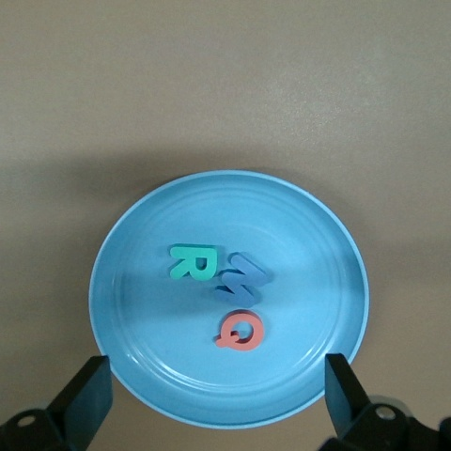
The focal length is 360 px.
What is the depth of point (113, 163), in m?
0.26
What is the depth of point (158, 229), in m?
0.26
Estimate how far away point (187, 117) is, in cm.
25.2
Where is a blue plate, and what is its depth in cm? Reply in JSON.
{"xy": [276, 263], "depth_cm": 27.1}
